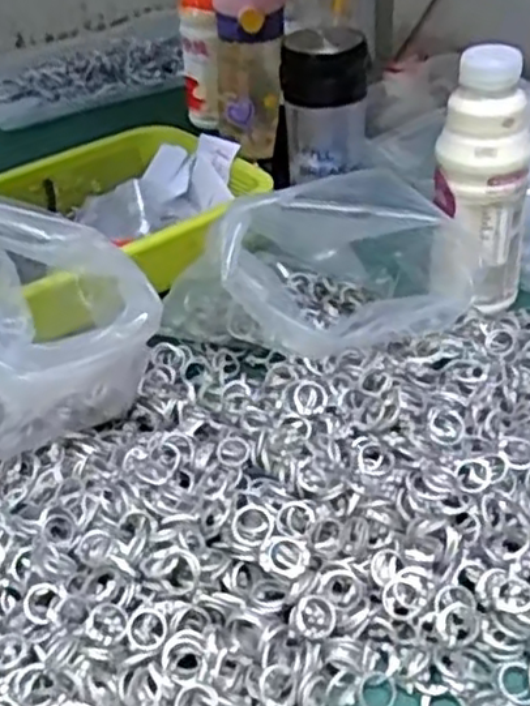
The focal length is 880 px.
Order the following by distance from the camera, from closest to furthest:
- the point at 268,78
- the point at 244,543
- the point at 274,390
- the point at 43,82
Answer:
1. the point at 244,543
2. the point at 274,390
3. the point at 268,78
4. the point at 43,82

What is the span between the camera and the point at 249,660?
430 millimetres

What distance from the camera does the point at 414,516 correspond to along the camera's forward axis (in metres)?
0.477

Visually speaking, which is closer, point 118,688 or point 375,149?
point 118,688

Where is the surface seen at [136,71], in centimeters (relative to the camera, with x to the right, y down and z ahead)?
(-17.1, -37.4, 115.2)

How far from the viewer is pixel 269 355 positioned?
2.107 ft

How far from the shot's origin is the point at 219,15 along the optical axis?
2.798 feet

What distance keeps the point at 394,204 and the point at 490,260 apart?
0.118 m

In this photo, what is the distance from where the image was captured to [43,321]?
2.066ft

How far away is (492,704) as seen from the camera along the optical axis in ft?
1.370

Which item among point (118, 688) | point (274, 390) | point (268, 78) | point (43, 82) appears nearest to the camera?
point (118, 688)

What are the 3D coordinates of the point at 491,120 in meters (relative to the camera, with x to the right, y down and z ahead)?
(0.151, -0.156, 0.589)

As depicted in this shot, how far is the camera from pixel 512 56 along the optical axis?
0.597 meters

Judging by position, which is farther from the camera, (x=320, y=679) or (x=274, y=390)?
(x=274, y=390)

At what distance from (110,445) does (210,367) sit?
11.0cm

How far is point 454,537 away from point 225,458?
5.52 inches

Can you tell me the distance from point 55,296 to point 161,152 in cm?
25.5

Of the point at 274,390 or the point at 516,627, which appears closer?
the point at 516,627

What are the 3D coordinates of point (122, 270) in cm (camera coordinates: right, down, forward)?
(-8.5, -4.9, 52.0)

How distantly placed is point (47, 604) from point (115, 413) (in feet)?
0.475

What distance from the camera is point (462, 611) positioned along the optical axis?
44.2 cm

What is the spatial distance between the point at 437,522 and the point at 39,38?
199.9cm

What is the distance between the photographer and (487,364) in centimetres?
56.7
